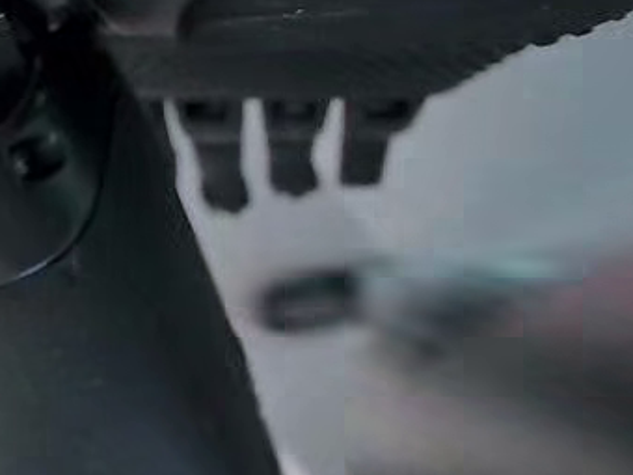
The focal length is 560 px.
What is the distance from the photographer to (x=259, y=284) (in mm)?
596

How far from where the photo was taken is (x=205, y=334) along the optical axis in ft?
0.241

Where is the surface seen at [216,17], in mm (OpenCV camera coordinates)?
(-12, -26, 66)

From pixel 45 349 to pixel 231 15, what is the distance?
44 millimetres

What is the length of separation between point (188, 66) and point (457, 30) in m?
0.034

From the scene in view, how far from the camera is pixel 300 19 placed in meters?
0.068

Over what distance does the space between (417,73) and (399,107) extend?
61mm

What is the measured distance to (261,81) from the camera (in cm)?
8.3

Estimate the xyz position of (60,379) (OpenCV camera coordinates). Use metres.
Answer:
(-0.030, 0.017, 0.061)

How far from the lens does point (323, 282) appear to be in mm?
606

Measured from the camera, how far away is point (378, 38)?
74 mm

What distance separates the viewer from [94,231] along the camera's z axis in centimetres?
5.8

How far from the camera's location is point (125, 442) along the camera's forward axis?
6.7cm

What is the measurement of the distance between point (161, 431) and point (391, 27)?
0.057 meters

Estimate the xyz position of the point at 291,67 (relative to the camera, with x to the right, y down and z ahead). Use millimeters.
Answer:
(-4, -24, 80)

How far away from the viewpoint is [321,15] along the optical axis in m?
0.068
